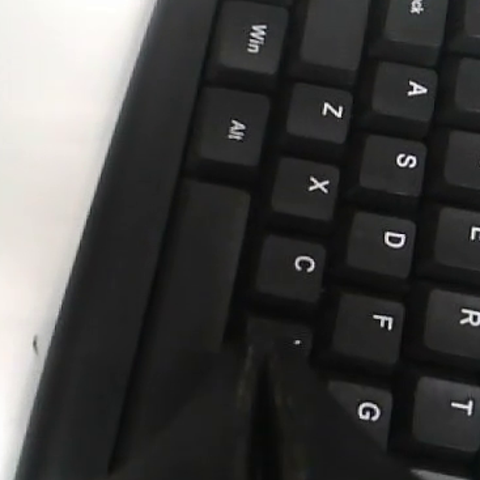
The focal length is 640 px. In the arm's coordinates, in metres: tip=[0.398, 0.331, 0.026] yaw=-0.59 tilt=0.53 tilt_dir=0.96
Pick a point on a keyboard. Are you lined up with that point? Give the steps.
Keyboard: pixel (389, 166)
Spot straight below the gripper: (256, 413)
Error right in the picture ≈ 0.031 m
Error up in the picture ≈ 0.057 m
Picture right, in the arm's axes = (cos(yaw), sin(yaw)) = (cos(-0.59), sin(-0.59)) = (0.831, -0.556)
Picture up, in the arm's axes = (-sin(yaw), cos(yaw)) = (0.556, 0.831)
Move = error right · picture right + error up · picture up = 0.031 · (0.831, -0.556) + 0.057 · (0.556, 0.831) = (0.057, 0.030) m
New position = tip + move = (0.398, 0.331) + (0.057, 0.030) = (0.455, 0.361) m
Length of the move = √(0.057² + 0.030²) = 0.064 m
Lined up (within 0.02 m)? 0.064 ≥ 0.02, so no
